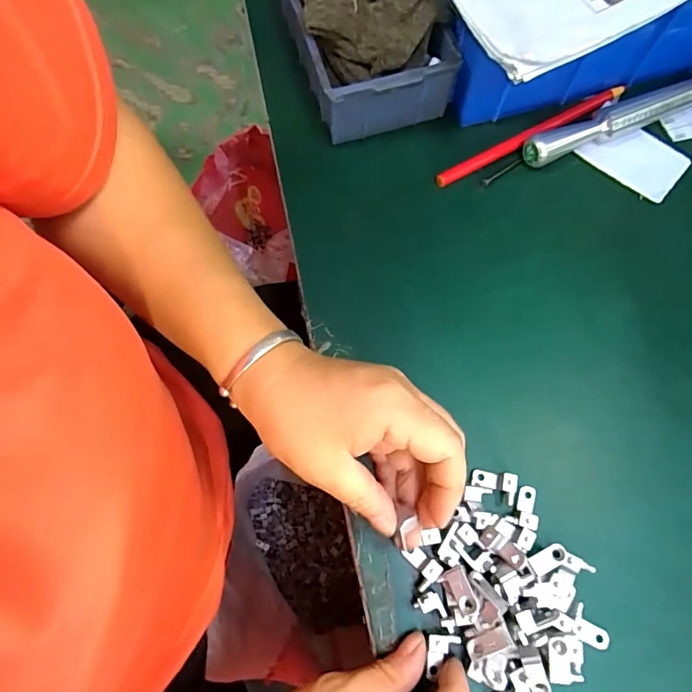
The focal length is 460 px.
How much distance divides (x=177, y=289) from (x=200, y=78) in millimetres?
1471

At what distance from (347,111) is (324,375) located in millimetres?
197

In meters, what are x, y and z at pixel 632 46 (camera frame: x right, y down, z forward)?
(0.201, -0.210, 0.326)

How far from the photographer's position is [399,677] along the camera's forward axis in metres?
0.228

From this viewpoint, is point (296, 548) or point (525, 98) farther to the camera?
point (296, 548)

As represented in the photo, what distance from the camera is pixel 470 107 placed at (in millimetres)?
345

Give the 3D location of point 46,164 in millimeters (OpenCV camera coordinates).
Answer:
(-119, -72, 184)

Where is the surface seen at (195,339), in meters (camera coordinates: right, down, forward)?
(-0.080, -0.003, 0.247)

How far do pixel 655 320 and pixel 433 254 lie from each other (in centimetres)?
15.1

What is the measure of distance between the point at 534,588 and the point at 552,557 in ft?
0.074

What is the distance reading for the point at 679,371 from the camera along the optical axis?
0.297 meters

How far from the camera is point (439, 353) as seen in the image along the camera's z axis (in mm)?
309

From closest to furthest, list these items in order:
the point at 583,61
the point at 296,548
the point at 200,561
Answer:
1. the point at 200,561
2. the point at 583,61
3. the point at 296,548

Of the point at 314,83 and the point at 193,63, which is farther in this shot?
the point at 193,63

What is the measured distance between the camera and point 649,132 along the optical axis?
0.350 m

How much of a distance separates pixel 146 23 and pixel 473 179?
168.3 cm

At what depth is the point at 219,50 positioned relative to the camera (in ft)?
4.641

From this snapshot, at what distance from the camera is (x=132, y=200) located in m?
0.239

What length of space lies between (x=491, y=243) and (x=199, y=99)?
137.4cm

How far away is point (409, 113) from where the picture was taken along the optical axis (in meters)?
0.340

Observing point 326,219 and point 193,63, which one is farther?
point 193,63

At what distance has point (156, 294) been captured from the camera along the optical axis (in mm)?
244

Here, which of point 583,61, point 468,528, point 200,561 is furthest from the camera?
point 583,61
